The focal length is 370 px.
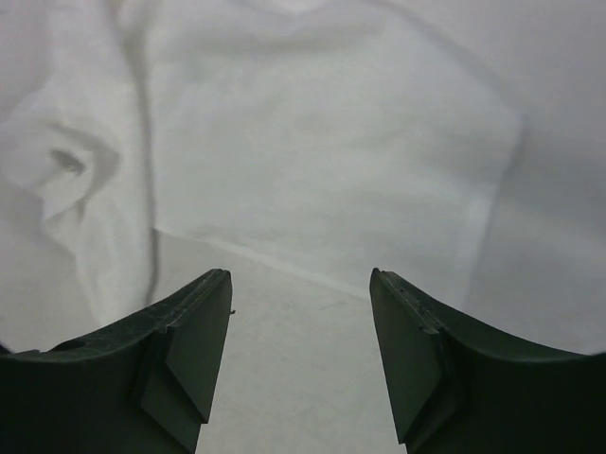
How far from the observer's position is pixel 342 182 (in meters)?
0.292

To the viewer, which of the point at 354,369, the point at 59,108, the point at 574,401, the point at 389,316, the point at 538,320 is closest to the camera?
the point at 574,401

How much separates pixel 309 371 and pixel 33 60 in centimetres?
41.3

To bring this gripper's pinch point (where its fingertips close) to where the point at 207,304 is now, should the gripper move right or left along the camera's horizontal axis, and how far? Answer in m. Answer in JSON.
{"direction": "left", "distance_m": 0.026}

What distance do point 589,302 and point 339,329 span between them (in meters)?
0.182

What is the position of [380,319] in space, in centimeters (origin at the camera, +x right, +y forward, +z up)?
(2.8, 13.4, -3.4)

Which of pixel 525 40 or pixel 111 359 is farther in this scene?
pixel 525 40

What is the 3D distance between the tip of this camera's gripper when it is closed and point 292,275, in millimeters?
179

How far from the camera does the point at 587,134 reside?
0.761 ft

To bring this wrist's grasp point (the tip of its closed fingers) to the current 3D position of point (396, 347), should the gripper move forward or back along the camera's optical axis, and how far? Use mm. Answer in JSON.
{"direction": "back", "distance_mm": 37}

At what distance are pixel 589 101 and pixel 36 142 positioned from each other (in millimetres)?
496

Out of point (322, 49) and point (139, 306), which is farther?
point (139, 306)

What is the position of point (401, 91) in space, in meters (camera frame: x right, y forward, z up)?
(0.072, 0.264, 0.096)

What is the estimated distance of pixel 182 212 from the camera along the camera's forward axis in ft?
1.154

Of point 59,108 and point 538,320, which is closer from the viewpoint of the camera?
point 538,320

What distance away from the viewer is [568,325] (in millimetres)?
259

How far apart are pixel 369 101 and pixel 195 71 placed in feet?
0.498

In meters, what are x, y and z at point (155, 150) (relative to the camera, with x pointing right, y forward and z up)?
(-0.136, 0.347, 0.070)

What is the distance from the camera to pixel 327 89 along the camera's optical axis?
281 mm

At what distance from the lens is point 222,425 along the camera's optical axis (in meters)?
0.397

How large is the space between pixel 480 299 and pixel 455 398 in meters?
0.232

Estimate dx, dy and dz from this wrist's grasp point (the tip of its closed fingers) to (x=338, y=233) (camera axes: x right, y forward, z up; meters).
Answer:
(0.033, 0.153, 0.013)

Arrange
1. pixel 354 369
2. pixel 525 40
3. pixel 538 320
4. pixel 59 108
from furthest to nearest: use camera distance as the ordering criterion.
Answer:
pixel 59 108 → pixel 354 369 → pixel 538 320 → pixel 525 40

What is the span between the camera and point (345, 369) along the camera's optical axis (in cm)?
32.9

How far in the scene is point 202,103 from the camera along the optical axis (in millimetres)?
320

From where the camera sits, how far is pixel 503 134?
0.248 meters

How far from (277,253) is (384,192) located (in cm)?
10.7
